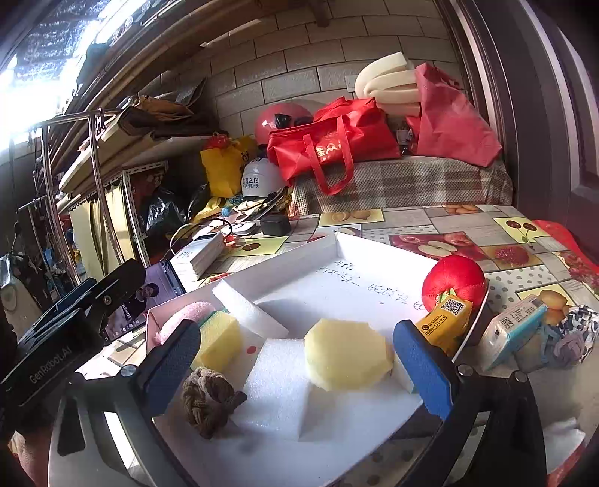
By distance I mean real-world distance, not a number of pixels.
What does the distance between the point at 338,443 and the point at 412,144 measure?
0.83 meters

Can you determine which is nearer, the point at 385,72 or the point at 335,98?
the point at 385,72

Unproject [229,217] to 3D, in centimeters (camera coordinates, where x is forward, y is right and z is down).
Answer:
(83.0, -25.0, -13.5)

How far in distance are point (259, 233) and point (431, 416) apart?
521 mm

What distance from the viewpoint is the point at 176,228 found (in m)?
0.93

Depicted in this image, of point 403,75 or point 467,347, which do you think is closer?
point 467,347

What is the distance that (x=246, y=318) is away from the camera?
202 mm

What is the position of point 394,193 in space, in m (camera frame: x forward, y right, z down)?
(0.631, 0.292, -0.180)

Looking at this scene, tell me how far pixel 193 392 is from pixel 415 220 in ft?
1.63

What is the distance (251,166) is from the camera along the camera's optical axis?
84.4 centimetres

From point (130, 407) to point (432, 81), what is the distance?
810 mm

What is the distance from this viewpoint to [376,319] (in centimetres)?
22.7

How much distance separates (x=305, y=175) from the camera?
2.283 feet

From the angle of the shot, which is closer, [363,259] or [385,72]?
[363,259]

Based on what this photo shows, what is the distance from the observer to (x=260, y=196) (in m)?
0.85

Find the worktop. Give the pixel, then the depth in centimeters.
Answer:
(468, 225), 38.1 centimeters

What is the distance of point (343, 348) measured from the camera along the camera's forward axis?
15.3 centimetres

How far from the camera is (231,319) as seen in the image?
0.656 feet
